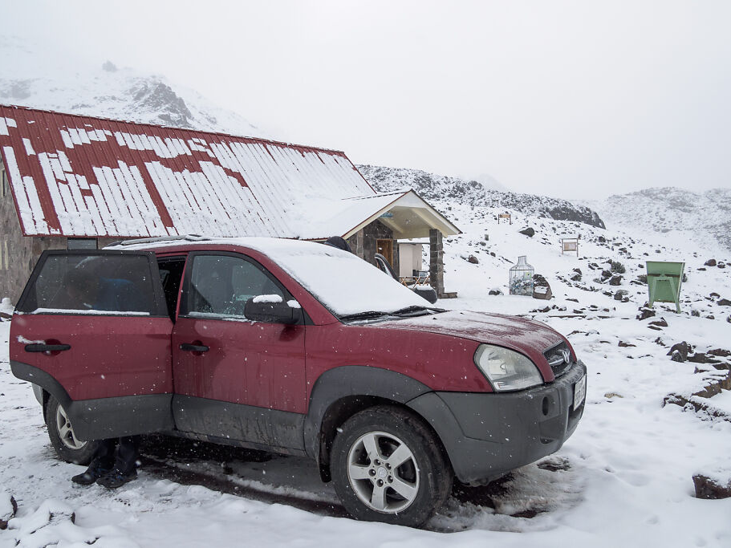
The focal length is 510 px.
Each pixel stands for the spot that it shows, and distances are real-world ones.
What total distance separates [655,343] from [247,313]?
27.1 ft

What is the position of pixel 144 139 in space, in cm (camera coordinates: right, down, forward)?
(-799, -486, 1813)

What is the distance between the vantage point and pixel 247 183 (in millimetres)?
18185

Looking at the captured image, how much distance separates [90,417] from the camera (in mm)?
3485

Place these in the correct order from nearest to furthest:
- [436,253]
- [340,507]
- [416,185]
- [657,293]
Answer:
[340,507] → [657,293] → [436,253] → [416,185]

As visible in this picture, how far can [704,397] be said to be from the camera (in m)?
5.37

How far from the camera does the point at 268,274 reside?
11.8 feet

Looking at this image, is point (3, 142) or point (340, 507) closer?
point (340, 507)

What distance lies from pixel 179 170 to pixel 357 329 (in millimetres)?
15863

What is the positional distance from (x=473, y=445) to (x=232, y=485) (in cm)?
195

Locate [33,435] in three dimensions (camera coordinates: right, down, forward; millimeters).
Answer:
(-3272, 1588, 4922)

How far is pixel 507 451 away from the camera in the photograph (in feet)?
9.15

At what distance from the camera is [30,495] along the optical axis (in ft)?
11.7

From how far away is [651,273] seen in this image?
13694 mm

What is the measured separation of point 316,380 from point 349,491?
2.28 ft

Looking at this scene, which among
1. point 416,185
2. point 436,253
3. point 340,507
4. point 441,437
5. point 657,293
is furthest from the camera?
point 416,185

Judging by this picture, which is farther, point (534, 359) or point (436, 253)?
point (436, 253)

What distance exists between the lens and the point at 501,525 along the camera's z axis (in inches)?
122

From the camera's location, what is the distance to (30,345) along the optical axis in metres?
3.58

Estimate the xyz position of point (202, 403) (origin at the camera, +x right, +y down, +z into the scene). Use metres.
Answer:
(-1.18, 0.94, 3.64)

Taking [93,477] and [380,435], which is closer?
[380,435]

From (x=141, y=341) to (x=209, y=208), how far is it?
516 inches

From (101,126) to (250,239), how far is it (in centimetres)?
1699
